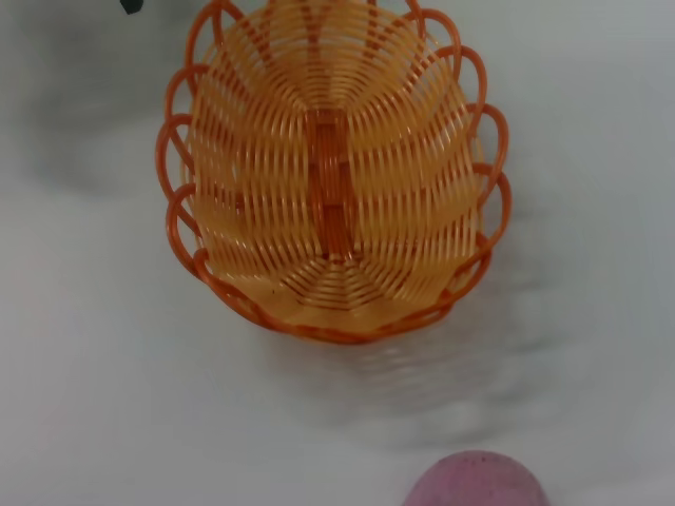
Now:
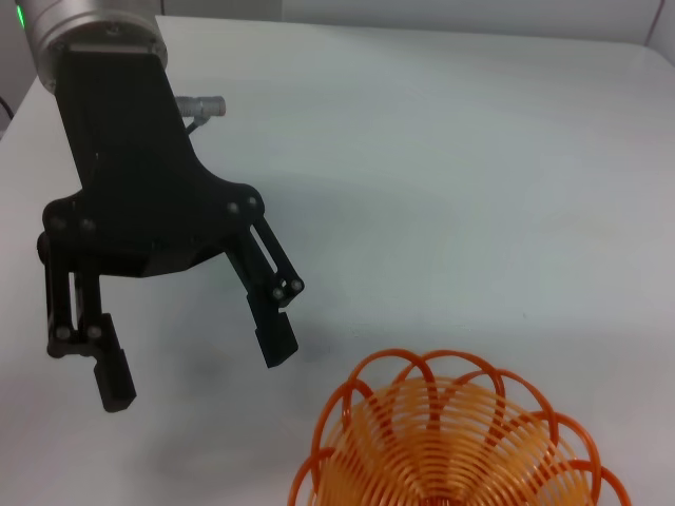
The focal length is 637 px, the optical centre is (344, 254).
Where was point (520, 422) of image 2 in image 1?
[393, 28]
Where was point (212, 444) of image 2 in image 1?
[102, 98]
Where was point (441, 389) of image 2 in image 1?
[315, 9]
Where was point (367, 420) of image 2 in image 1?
[244, 45]
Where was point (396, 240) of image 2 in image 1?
out of view
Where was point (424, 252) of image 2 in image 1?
out of view
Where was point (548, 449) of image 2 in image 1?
[418, 47]
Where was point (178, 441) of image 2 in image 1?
[68, 99]
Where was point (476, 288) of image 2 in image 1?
out of view
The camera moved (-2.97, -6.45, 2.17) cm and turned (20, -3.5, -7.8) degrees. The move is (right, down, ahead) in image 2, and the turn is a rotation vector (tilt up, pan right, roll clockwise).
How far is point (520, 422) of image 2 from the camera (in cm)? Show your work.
Same point in image 1: (393, 28)
Lens distortion: small
Corrected for the turn = (393, 28) rotated by (-20, 3.5, 7.8) degrees = (443, 269)
Shift in y = 269 - 422 = -153 px
Pixels from centre = 269 - 254 = 15 px
Depth = (focal length × move down - pixels from centre × move ahead) / shift = (637 × (-6.45) - 15 × 2.17) / (-153) = (-4108.65 - 32.55) / (-153) = -4141.2 / (-153) = 27.1 cm
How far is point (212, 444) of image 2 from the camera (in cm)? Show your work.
Same point in image 1: (102, 98)
Lens distortion: small
Corrected for the turn = (102, 98) rotated by (-20, 3.5, 7.8) degrees = (160, 297)
Shift in y = 297 - 444 = -147 px
Pixels from centre = 297 - 254 = 43 px
Depth = (focal length × move down - pixels from centre × move ahead) / shift = (637 × (-6.45) - 43 × 2.17) / (-147) = (-4108.65 - 93.31) / (-147) = -4201.96 / (-147) = 28.6 cm
